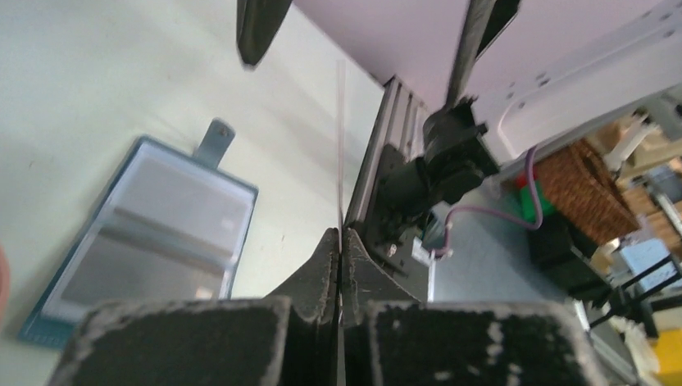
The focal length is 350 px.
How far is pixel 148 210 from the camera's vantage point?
246 mm

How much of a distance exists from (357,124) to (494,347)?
19.03 inches

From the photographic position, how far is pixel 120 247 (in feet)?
0.73

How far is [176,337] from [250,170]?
0.31 metres

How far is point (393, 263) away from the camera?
0.39 m

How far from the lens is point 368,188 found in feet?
1.44

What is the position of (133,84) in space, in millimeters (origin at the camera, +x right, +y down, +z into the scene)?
(-176, -93, 299)

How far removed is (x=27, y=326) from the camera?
182 millimetres

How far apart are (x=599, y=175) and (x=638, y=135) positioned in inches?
14.74

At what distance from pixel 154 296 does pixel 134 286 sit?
0.043ft

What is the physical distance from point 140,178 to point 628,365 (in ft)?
2.85

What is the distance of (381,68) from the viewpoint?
2.192 feet

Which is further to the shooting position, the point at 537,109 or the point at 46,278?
the point at 537,109

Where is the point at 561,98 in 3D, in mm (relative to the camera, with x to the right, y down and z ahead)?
(196, -84, 309)

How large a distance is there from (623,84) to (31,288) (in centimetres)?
44.3

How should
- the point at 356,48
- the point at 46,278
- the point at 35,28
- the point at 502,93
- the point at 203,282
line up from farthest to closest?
the point at 356,48 > the point at 502,93 > the point at 35,28 > the point at 203,282 > the point at 46,278

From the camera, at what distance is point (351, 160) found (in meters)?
0.45

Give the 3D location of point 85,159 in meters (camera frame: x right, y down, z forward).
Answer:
(-0.178, -0.023, 0.245)

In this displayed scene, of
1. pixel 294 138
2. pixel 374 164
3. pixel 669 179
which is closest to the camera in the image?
pixel 294 138

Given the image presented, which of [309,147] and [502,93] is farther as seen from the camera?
[309,147]

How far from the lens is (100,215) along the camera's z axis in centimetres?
22.7

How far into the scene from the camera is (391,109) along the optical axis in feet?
1.95

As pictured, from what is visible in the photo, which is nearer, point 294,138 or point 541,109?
point 541,109
